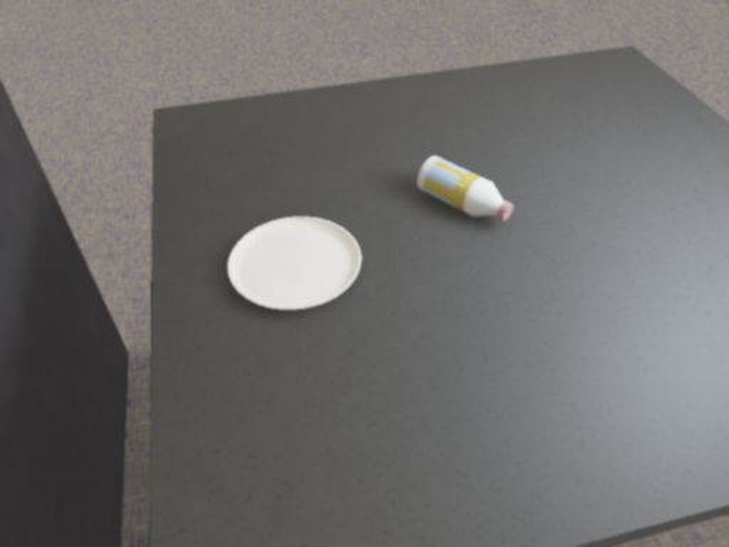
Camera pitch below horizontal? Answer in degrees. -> 45
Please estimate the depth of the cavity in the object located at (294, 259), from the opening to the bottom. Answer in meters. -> 0.011
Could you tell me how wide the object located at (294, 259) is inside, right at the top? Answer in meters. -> 0.209
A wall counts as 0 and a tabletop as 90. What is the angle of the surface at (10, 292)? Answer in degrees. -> 0
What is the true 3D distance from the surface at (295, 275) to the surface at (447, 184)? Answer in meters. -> 0.313
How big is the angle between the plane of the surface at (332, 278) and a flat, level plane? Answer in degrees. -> 0
